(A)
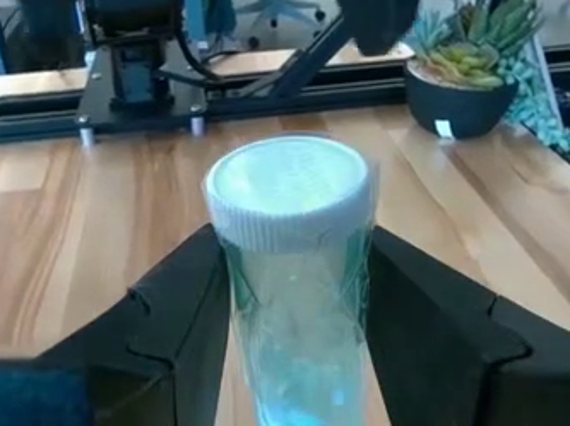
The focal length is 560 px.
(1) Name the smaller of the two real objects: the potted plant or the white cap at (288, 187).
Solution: the white cap
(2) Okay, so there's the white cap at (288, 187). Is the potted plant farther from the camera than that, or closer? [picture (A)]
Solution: farther
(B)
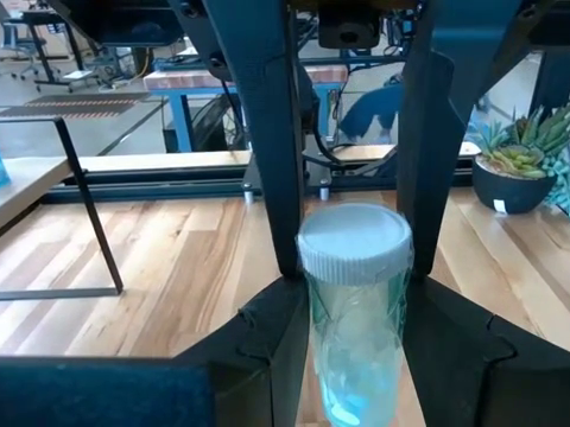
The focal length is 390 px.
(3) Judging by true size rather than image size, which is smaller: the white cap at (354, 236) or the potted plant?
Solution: the white cap
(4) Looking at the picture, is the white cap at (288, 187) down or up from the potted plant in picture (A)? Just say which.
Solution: down
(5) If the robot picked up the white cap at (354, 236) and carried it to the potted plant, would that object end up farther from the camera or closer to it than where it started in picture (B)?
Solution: farther
